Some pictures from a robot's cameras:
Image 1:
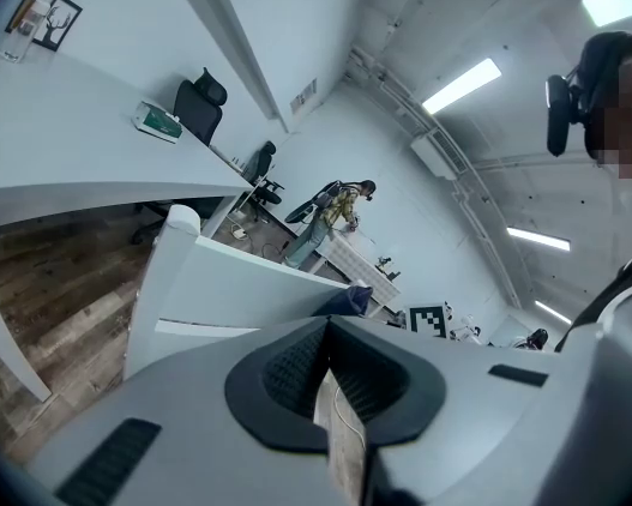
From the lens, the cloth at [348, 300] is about 0.27 m away.
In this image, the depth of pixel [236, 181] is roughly 0.67 m.
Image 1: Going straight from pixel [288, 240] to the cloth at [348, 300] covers 2.68 m.
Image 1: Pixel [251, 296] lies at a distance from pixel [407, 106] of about 3.24 m.
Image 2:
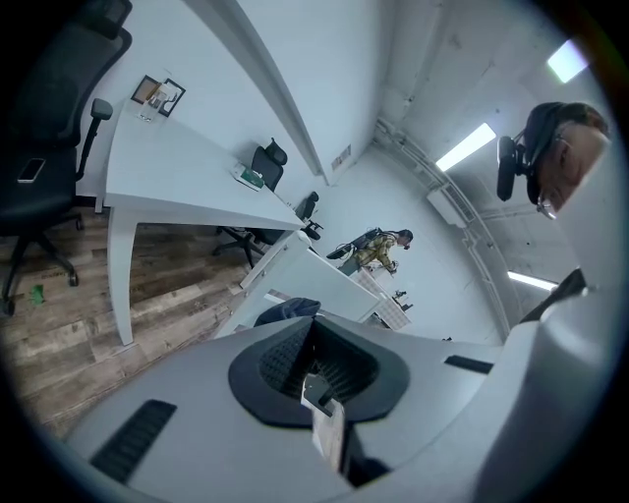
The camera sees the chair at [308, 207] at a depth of 2.79 m.
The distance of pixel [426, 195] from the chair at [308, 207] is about 2.60 m.
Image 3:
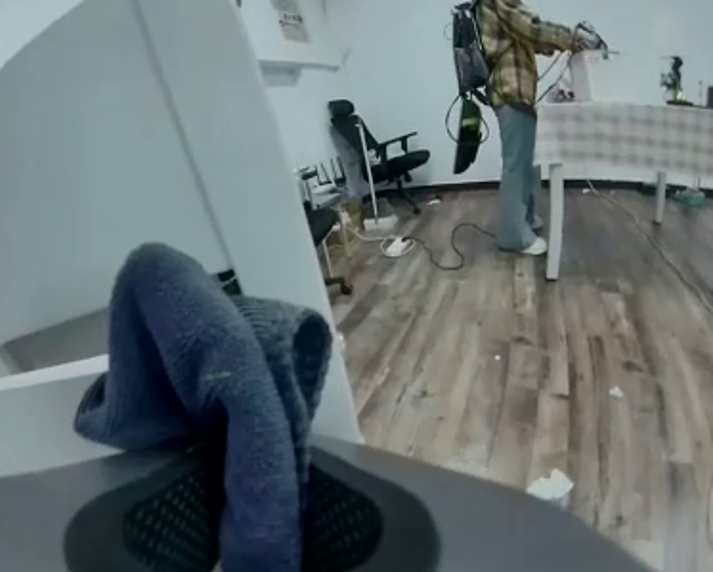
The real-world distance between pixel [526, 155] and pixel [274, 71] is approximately 1.79 m.
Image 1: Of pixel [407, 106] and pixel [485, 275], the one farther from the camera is pixel [485, 275].
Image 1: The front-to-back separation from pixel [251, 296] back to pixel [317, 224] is 1.74 m.
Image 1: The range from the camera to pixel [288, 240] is 2.89 m.
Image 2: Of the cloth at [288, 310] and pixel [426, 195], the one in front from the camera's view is the cloth at [288, 310].
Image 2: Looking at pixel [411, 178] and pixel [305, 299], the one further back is pixel [411, 178].
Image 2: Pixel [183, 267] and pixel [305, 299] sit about 1.03 m from each other.
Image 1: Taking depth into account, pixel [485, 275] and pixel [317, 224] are 4.63 m apart.
